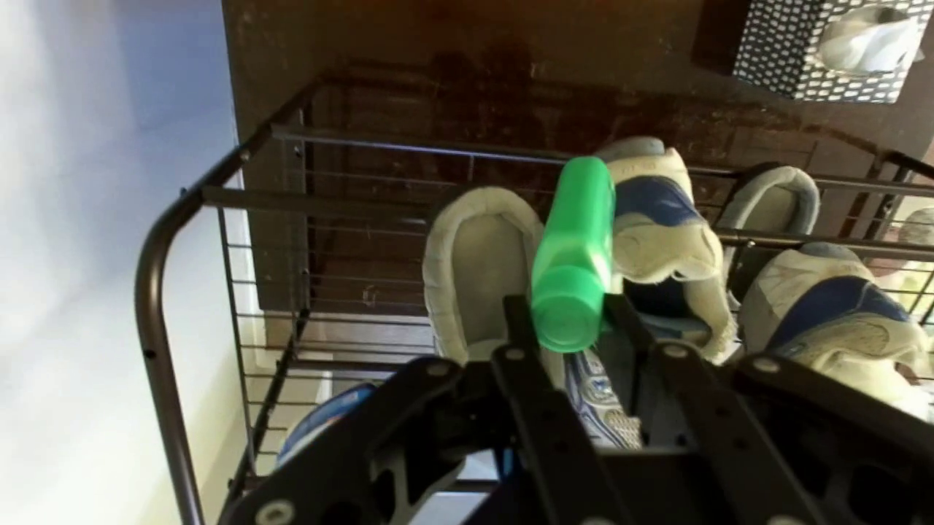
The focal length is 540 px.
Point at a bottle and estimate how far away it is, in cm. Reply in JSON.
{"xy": [576, 226], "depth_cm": 17.7}
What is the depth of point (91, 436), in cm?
83.0
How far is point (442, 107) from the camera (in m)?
0.661
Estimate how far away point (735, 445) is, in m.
0.089
